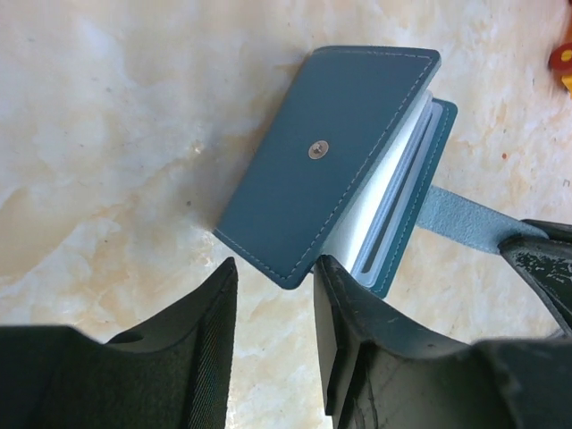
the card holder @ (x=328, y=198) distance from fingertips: 31 millimeters
